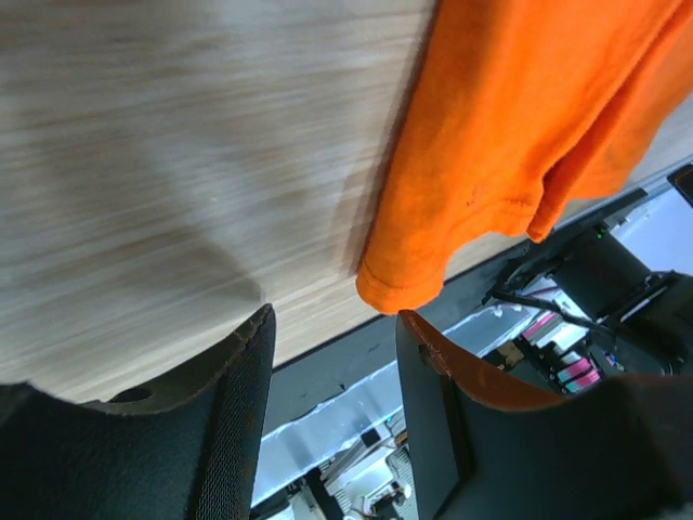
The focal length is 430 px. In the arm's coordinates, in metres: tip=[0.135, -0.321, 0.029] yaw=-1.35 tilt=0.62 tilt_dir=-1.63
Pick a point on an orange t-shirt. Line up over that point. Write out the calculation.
Orange t-shirt: at (543, 98)
Going straight down, the gripper lands at: (308, 274)
Error right in the image ≈ 0.089 m
Error up in the image ≈ 0.046 m
Image right, in the arm's axes = (cos(yaw), sin(yaw)) = (cos(-1.35), sin(-1.35)) = (0.219, -0.976)
Image up, in the arm's axes = (-sin(yaw), cos(yaw)) = (0.976, 0.219)
Move = error right * image right + error up * image up = 0.089 * (0.219, -0.976) + 0.046 * (0.976, 0.219) = (0.064, -0.077) m
Target = tip + move = (0.135, -0.321) + (0.064, -0.077) = (0.199, -0.398) m
Distance to move = sqrt(0.064^2 + (-0.077)^2) = 0.100 m
Lined up before moving (within 0.02 m)? 0.100 >= 0.02, so no
